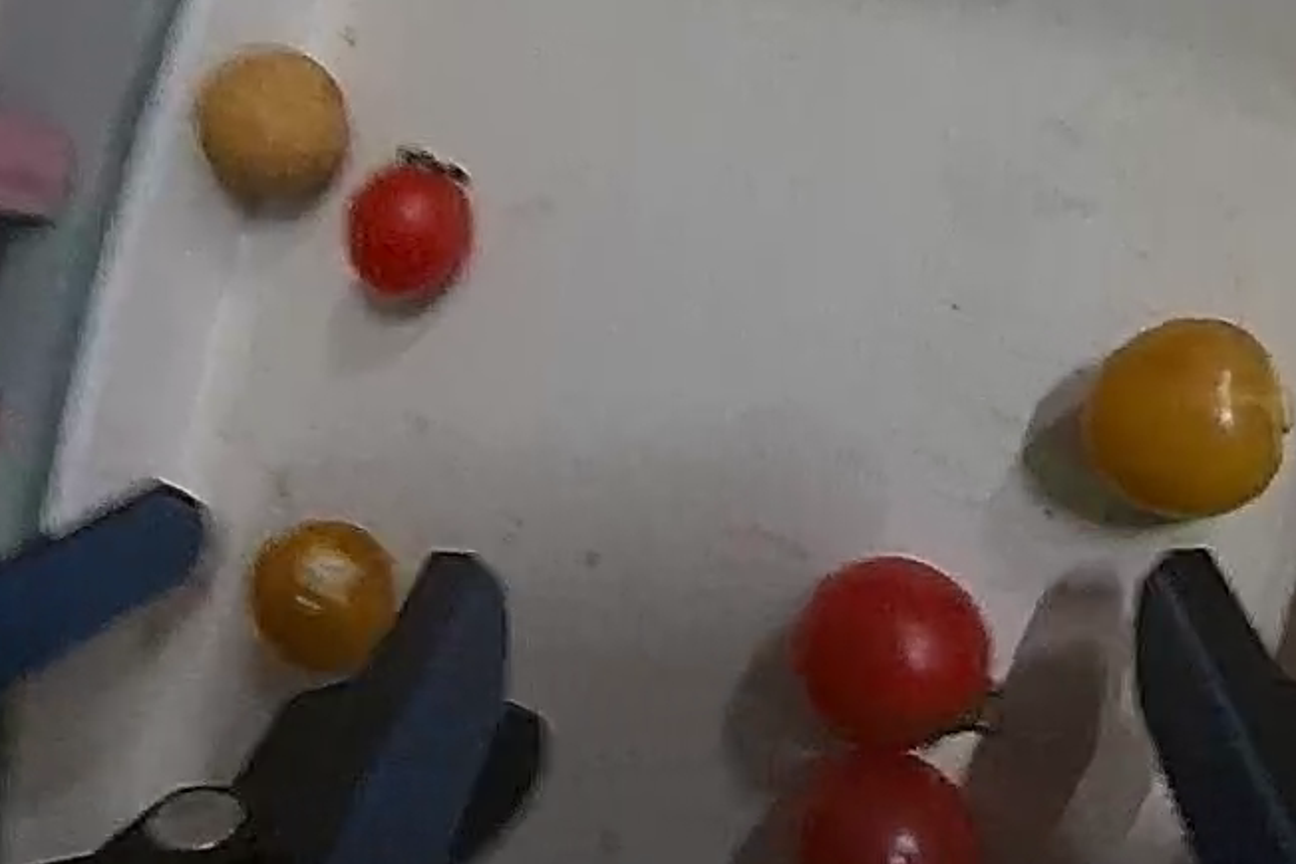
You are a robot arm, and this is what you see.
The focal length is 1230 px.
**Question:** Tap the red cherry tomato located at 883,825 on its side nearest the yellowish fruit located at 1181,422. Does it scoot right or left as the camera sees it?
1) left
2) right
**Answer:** 1

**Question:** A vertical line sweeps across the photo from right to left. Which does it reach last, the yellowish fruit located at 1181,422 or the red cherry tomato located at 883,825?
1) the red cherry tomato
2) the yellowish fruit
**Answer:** 1

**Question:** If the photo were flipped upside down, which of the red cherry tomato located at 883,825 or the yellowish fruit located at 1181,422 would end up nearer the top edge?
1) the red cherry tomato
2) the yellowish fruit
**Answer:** 1

